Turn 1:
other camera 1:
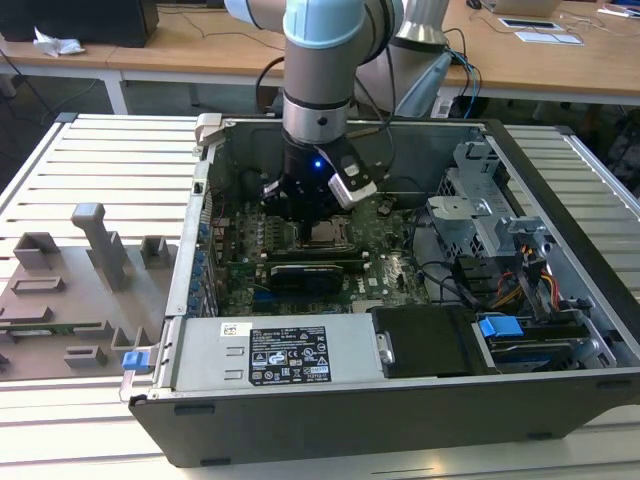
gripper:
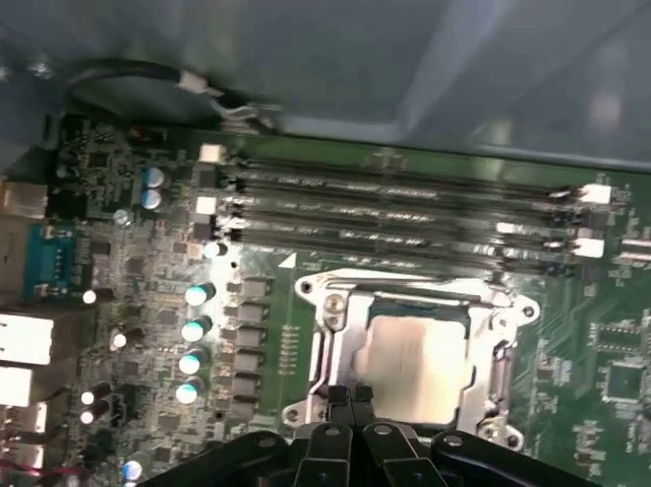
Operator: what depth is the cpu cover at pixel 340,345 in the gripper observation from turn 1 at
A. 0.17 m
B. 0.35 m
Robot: A. 0.17 m
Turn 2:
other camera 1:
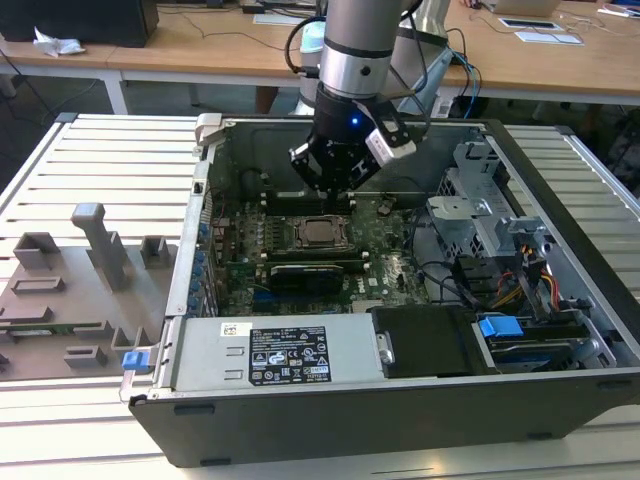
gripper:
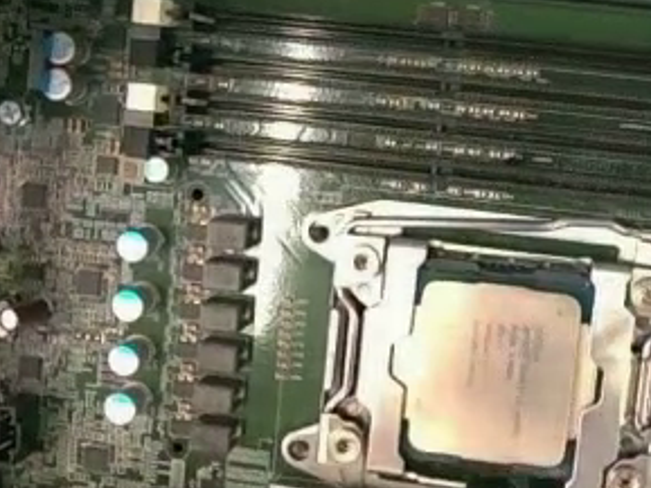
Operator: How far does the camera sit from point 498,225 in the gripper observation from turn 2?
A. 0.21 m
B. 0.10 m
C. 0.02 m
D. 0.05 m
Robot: A. 0.21 m
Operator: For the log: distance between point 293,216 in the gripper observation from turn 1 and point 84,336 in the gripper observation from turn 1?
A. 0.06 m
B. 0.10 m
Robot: B. 0.10 m
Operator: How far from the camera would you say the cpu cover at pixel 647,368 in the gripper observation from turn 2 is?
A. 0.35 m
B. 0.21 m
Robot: B. 0.21 m
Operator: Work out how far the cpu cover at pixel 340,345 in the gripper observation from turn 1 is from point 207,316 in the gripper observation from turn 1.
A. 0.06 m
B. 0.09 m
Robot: A. 0.06 m
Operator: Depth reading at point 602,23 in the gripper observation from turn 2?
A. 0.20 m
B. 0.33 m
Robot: A. 0.20 m
